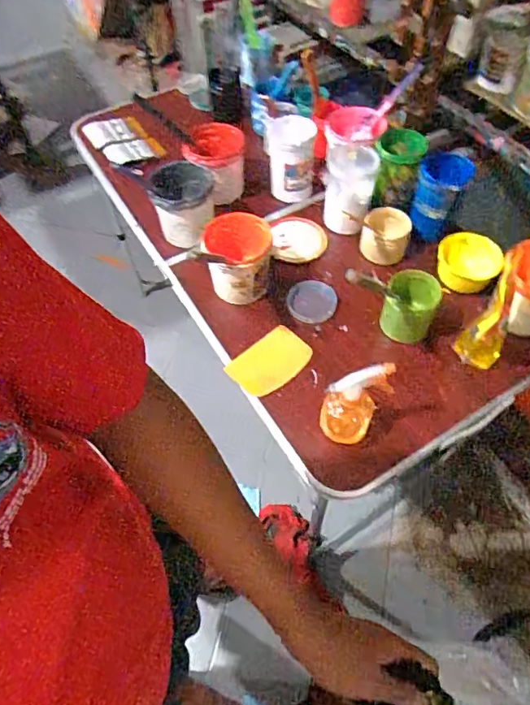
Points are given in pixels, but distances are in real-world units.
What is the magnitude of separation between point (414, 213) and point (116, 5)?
2.104m

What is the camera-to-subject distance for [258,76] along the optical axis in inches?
48.49

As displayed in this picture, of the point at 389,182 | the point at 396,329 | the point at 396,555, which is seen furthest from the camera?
the point at 396,555

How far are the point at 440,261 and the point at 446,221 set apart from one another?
0.370 feet

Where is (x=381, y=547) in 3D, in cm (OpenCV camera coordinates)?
(32.6, 54.6, 134.4)

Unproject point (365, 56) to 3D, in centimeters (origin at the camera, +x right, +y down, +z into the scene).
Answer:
(26.4, -77.9, 129.2)

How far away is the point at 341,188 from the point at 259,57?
1.521 feet

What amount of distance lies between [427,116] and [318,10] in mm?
466

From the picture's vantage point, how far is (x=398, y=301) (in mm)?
828

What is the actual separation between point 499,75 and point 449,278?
0.583 m

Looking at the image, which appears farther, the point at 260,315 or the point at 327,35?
the point at 327,35

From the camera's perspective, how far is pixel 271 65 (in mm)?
1205

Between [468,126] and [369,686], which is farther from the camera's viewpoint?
[468,126]

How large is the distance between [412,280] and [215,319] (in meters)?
0.409

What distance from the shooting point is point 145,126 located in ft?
3.844

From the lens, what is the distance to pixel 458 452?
4.501 ft

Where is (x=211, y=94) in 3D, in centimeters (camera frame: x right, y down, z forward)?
(-13.7, -66.6, 126.8)

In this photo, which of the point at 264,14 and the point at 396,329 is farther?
the point at 264,14

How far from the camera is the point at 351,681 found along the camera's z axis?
0.391 m

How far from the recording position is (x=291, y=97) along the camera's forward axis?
112.5cm

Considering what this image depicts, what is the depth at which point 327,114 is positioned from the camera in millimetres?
1123

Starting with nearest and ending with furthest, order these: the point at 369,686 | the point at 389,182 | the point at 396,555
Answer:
1. the point at 369,686
2. the point at 389,182
3. the point at 396,555

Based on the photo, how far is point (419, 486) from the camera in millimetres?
1393
